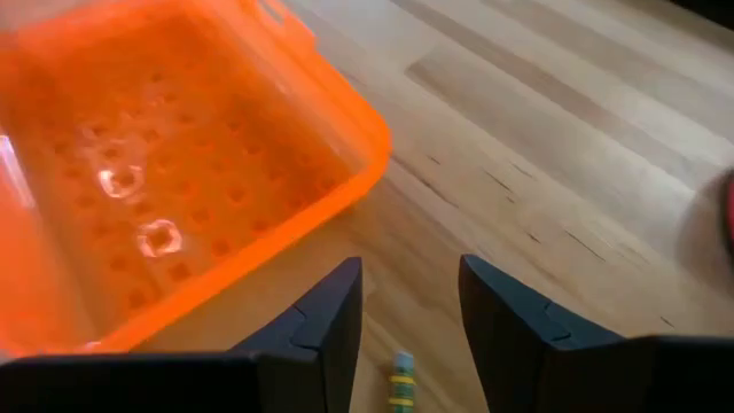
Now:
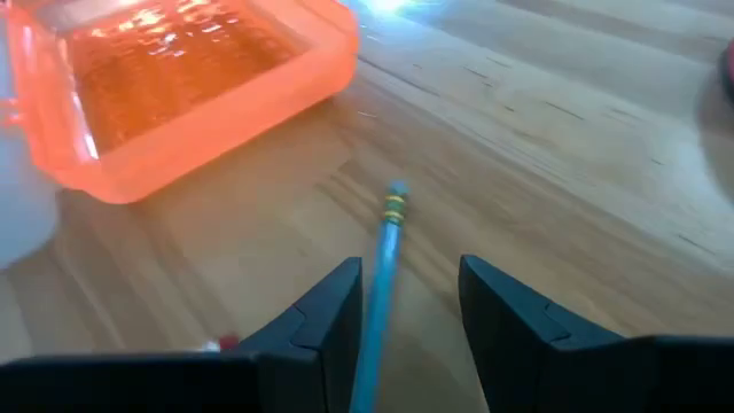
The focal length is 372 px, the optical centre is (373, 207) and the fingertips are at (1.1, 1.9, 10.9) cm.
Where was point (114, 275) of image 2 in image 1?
out of view
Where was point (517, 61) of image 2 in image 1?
[541, 171]
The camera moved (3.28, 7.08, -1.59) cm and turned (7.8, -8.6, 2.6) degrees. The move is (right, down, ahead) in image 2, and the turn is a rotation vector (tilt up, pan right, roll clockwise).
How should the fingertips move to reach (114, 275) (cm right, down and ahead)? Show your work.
Match in image 1: out of view, so can't triangulate
Depth by eye: about 13.3 cm
Right of the camera: about -9.4 cm
Down from the camera: about 2.5 cm
From the fingertips = (right, down, depth) - fingertips = (-9.4, 2.5, 13.3) - (1.1, 1.9, 10.9) = (-10.5, 0.6, 2.4) cm
Between the fingers? no
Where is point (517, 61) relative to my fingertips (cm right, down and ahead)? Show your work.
Match in image 1: (541, 171)
Lens distortion: small
Corrected for the turn = (541, 171) rotated by (-7.8, 8.6, -2.6) degrees = (612, 211)
Disparity in y = 211 - 61 = 150 px
Pixels from centre = 211 - 207 = 4 px
Depth = (focal length * move down - pixels from centre * move ahead) / disparity = (372 * 7.08 - 4 * (-1.59)) / 150 = (2633.76 - (-6.36)) / 150 = 2640.12 / 150 = 17.6 cm
Right of the camera = (x - centre x) * depth / focal length = (517 - 373) * 17.6 / 372 = 6.8 cm
Down from the camera = (y - centre y) * depth / focal length = (61 - 207) * 17.6 / 372 = -6.9 cm
From the fingertips = (right, down, depth) - fingertips = (6.8, -6.9, 17.6) - (1.1, 1.9, 10.9) = (5.7, -8.8, 6.7) cm
Between the fingers? no
